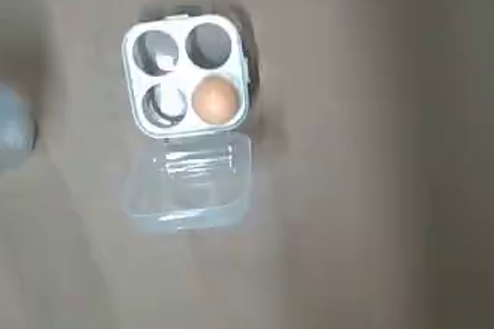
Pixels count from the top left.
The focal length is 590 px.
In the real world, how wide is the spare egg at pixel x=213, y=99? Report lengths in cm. Close to 3.8 centimetres.
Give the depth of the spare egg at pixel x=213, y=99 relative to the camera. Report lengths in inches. About 19.3 inches.
